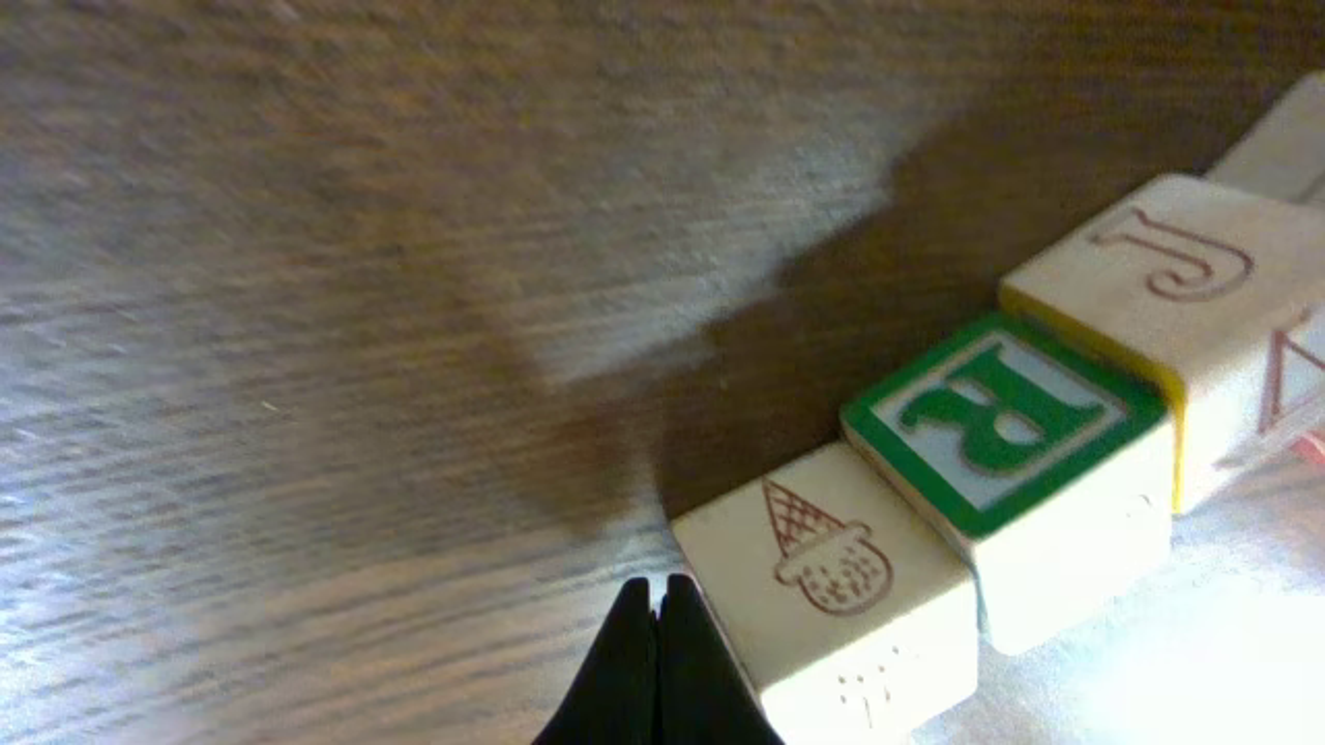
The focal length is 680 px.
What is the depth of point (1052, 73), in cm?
8.5
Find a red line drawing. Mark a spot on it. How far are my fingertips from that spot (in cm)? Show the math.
Where the fingertips would meet: at (657, 611), depth ≈ 9.5 cm
Red line drawing: at (835, 565), depth ≈ 8.6 cm
Ahead = object depth - fingertip depth = 8.6 - 9.5 = -0.9 cm
Right of the fingertips ≈ 2.3 cm
Down from the fingertips ≈ -0.9 cm
Straight-line distance = √(ahead² + right² + down²) = √((-0.9)² + 2.3² + (-0.9)²) = 2.6 cm
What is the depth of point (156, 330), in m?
0.064
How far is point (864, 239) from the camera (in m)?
0.087
